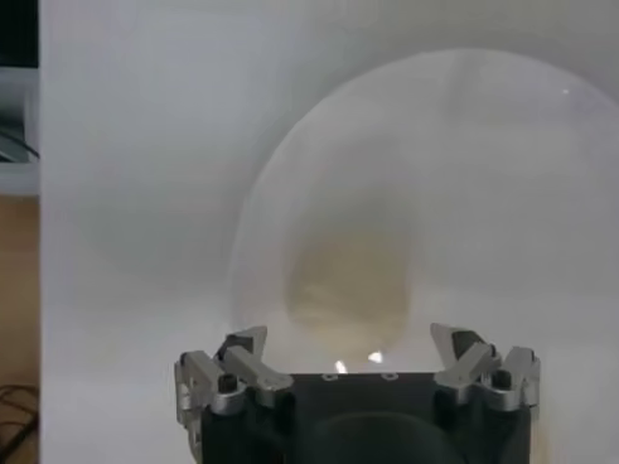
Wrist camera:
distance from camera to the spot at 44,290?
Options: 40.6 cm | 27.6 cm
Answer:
27.6 cm
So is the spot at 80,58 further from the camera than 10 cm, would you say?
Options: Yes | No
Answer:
Yes
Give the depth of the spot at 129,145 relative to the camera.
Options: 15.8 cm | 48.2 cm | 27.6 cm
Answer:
27.6 cm
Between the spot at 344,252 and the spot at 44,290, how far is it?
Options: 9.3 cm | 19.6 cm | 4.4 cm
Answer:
19.6 cm
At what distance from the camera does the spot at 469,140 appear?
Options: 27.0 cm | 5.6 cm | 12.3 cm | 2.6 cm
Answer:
27.0 cm
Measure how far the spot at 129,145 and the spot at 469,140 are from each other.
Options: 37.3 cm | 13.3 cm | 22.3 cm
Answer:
22.3 cm
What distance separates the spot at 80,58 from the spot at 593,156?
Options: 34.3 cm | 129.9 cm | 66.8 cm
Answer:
34.3 cm
